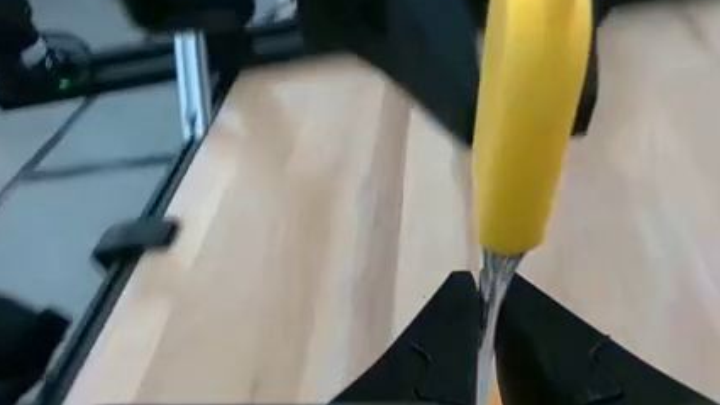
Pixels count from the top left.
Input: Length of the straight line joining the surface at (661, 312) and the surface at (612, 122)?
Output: I'd say 16.0 cm.
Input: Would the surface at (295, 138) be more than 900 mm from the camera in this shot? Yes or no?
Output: no
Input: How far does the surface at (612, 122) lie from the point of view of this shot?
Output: Its depth is about 36.4 cm.
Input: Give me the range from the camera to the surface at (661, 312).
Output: Maybe 25.1 cm.
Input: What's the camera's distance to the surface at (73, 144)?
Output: The camera is 245.3 cm from the surface at (73, 144).
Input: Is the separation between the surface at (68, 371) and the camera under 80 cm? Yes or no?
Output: yes
